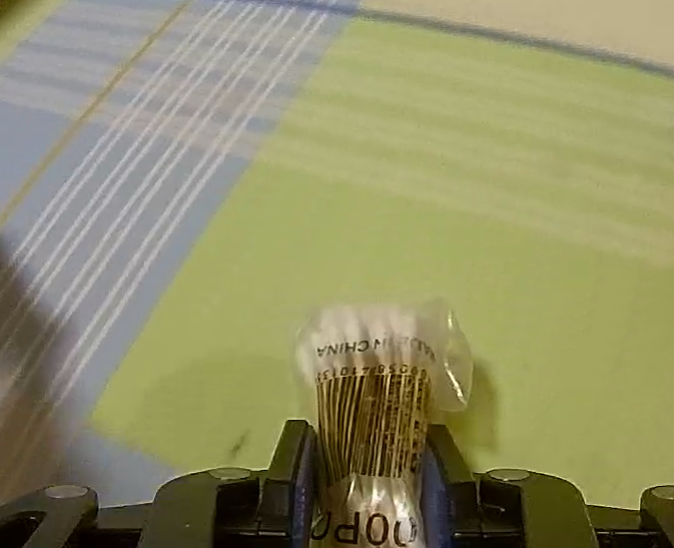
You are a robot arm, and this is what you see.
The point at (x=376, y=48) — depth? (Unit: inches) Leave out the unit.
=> 10.0
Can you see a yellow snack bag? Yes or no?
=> No
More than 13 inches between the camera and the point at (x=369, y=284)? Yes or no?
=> No
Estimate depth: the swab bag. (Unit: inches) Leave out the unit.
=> 5.4
